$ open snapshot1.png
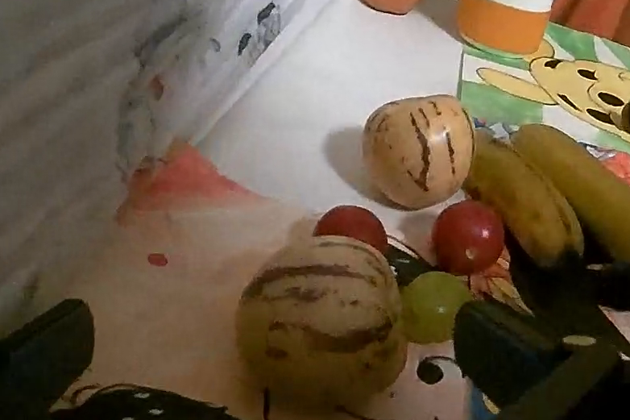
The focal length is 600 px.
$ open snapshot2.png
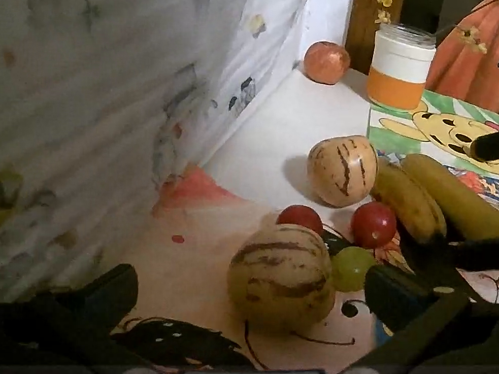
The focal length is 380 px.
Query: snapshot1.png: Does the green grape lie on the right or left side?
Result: Right
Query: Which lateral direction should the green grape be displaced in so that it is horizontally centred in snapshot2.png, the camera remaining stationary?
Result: Left
